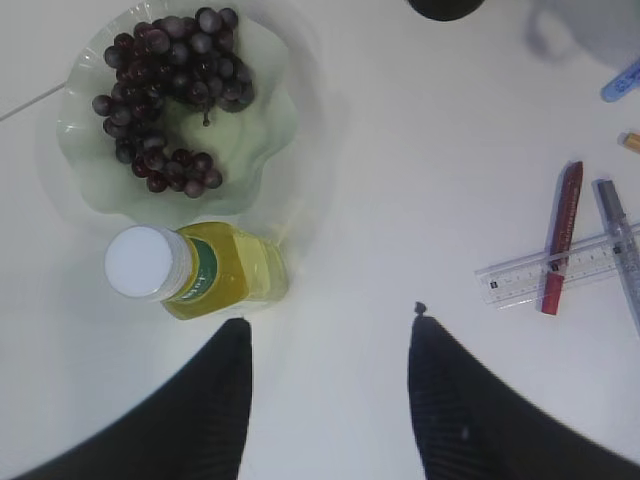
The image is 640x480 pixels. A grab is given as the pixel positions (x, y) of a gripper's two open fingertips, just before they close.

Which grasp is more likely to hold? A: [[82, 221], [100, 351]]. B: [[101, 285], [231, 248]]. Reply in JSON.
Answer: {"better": "B", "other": "misses"}

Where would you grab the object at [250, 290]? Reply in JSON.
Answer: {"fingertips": [[158, 320], [177, 213]]}

